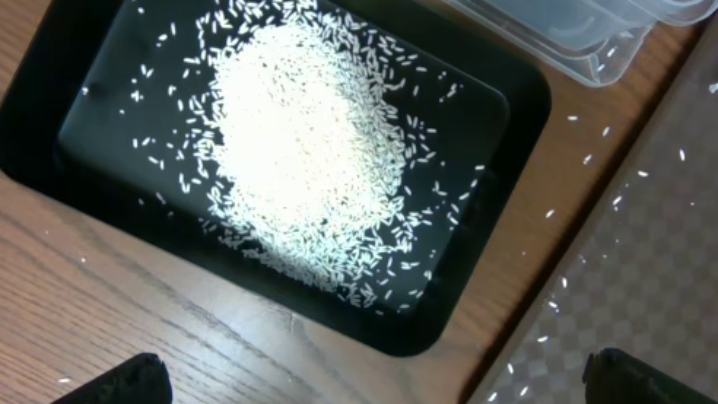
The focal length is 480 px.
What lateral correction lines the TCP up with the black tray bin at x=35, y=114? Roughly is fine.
Just about 8 in left.
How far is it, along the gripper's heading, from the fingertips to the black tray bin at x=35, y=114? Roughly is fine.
8 in from the fingertips.
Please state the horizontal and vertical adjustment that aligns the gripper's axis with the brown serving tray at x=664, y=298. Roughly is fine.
It's 8 in right and 5 in down.
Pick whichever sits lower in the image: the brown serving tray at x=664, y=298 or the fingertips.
In the image, the fingertips appear lower than the brown serving tray at x=664, y=298.
